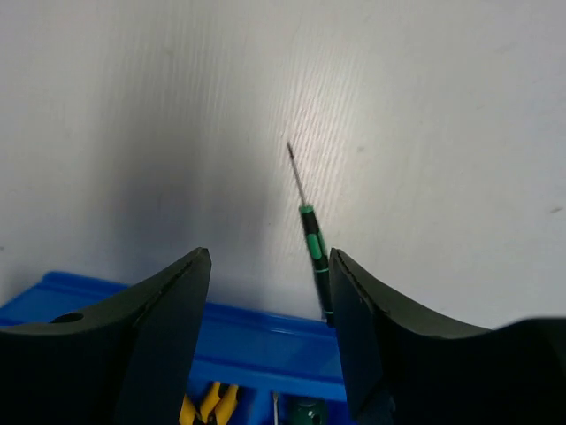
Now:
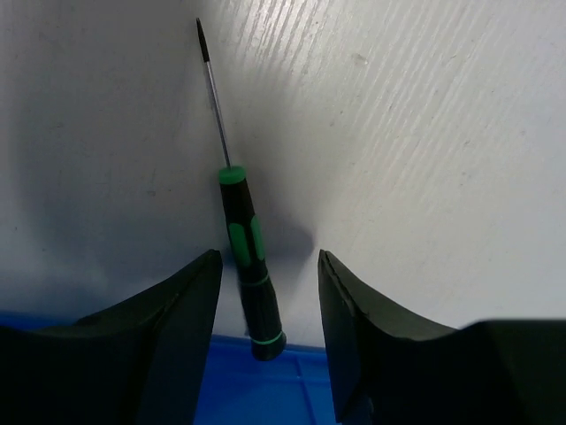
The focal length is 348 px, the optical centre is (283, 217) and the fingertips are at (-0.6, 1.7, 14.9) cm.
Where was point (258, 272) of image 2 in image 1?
[322, 260]
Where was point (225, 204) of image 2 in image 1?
[305, 223]
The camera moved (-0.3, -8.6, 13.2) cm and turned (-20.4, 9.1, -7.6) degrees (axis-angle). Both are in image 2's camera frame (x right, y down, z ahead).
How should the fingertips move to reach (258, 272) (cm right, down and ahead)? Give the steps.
In image 1: (322, 260)
Lens distortion: small
With the camera's turn undone = (322, 260) rotated by (20.4, -9.1, 7.6) degrees = (269, 136)
Disparity in y = 136 − 272 = -136 px
Pixels from centre = 136 − 217 = -81 px
Depth = (focal length × move down − pixels from centre × move ahead) / disparity = (348 × (-8.6) − (-81) × 13.2) / (-136) = (-2992.8 − (-1069.2)) / (-136) = -1923.6 / (-136) = 14.1 cm
Right of the camera = (x − centre x) × depth / focal length = (258 − 283) × 14.1 / 348 = -1.0 cm
Down from the camera = (y − centre y) × depth / focal length = (272 − 217) × 14.1 / 348 = 2.2 cm
Offset = (right, down, depth) − fingertips = (-1.0, 2.2, 14.1) − (-0.6, 1.7, 14.9) = (-0.4, 0.5, -0.8) cm
Between the fingers? yes
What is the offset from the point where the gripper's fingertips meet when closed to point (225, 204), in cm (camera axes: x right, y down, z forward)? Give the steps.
In image 1: (305, 223)
Lens distortion: small
With the camera's turn undone = (305, 223) rotated by (20.4, -9.1, 7.6) degrees = (256, 94)
Disparity in y = 94 − 204 = -110 px
Pixels from centre = 94 − 217 = -123 px
Depth = (focal length × move down − pixels from centre × move ahead) / disparity = (348 × (-8.6) − (-123) × 13.2) / (-110) = (-2992.8 − (-1623.6)) / (-110) = -1369.2 / (-110) = 12.4 cm
Right of the camera = (x − centre x) × depth / focal length = (225 − 283) × 12.4 / 348 = -2.1 cm
Down from the camera = (y − centre y) × depth / focal length = (204 − 217) × 12.4 / 348 = -0.5 cm
Offset = (right, down, depth) − fingertips = (-2.1, -0.5, 12.4) − (-0.6, 1.7, 14.9) = (-1.5, -2.2, -2.5) cm
Between the fingers? no
